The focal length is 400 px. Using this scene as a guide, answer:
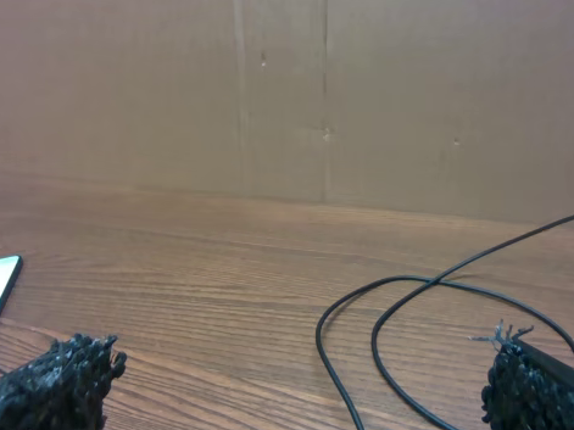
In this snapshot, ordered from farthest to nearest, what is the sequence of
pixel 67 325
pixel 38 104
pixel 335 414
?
pixel 38 104 → pixel 67 325 → pixel 335 414

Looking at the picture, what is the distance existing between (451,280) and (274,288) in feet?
0.66

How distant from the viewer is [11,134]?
0.86 meters

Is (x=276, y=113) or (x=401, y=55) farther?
(x=276, y=113)

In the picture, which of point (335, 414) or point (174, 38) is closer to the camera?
point (335, 414)

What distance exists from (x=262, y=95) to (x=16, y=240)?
0.44m

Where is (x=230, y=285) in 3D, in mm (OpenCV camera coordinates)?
(-65, 82, 465)

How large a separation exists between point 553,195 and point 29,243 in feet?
2.49

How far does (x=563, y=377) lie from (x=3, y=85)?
100.5 centimetres

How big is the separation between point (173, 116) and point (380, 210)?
1.276ft

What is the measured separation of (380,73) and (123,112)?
465 millimetres

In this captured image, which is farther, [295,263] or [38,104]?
[38,104]

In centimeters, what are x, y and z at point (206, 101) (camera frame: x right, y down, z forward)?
(-13.2, -18.8, 66.1)

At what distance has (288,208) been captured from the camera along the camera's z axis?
65.4 cm

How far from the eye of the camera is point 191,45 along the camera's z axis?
2.069 feet

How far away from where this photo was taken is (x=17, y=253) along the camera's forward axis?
573 mm

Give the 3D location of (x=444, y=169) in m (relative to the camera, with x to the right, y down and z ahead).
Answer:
(0.231, -0.066, 0.569)

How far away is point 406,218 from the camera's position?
1.942ft

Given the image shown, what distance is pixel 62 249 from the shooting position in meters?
0.58

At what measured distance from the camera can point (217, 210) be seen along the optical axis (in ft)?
2.19

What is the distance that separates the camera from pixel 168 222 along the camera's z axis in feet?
2.10

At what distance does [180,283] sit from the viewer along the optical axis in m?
0.48

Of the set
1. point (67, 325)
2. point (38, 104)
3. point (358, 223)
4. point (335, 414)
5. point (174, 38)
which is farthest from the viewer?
point (38, 104)
